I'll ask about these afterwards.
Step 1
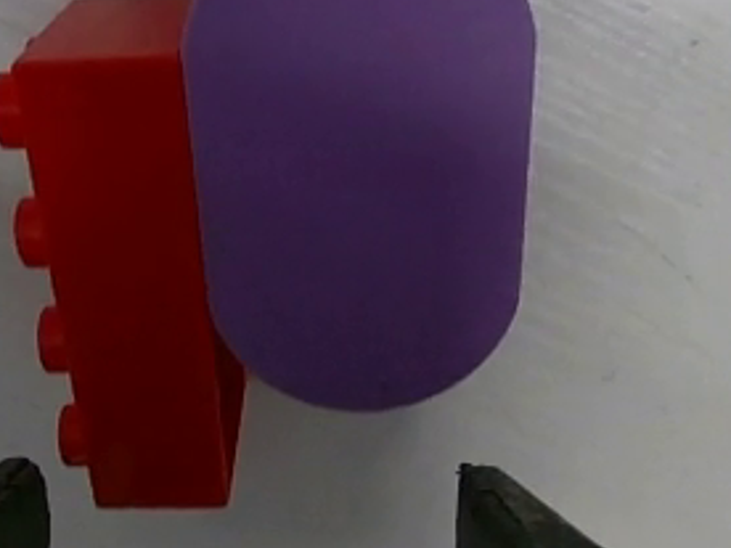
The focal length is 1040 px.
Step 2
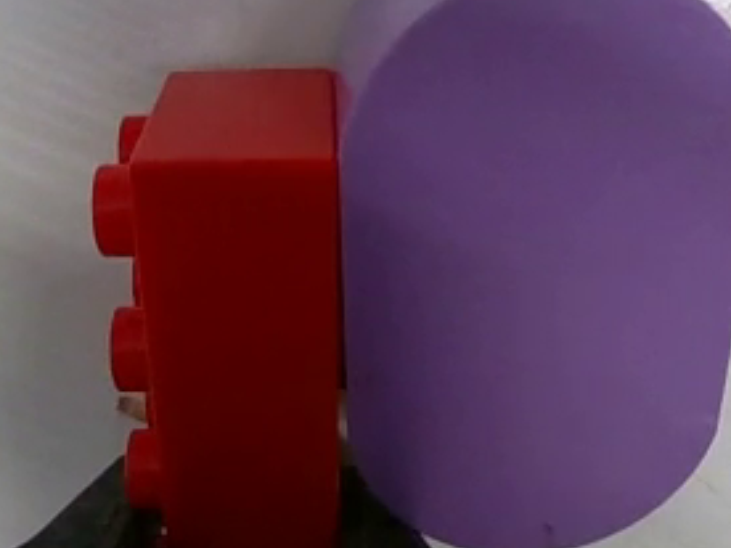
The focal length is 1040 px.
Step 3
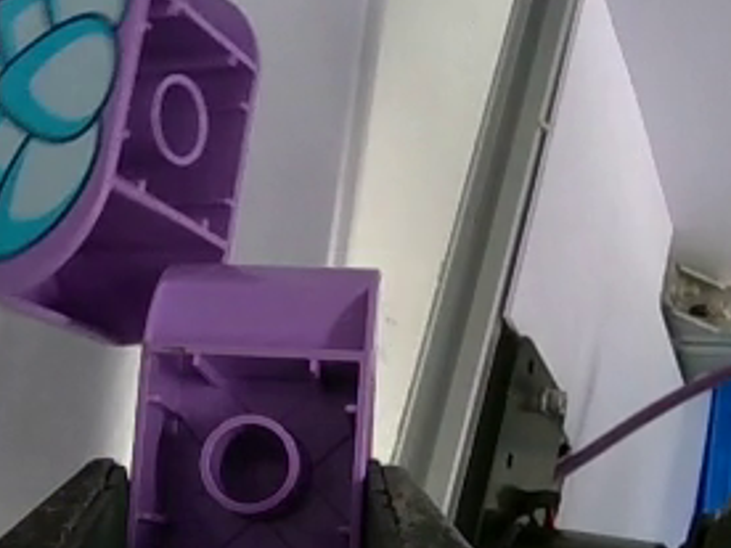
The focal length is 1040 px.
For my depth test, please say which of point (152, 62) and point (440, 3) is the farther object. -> point (440, 3)
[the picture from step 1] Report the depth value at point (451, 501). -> 18.1 cm
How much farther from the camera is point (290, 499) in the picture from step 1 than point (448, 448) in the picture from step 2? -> 7.2 cm
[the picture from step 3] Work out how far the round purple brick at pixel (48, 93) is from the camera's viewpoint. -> 14.4 cm
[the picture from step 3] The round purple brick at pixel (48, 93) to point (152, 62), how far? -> 1.9 cm
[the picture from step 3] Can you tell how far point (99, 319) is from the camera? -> 15.6 cm
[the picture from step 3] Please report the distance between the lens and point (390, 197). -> 32.4 cm
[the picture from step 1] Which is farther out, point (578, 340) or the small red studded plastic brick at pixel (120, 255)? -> point (578, 340)
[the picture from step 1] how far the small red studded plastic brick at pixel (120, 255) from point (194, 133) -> 1.9 cm
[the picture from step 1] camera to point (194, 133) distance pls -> 11.8 cm
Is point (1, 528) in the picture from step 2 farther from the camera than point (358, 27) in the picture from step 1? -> yes
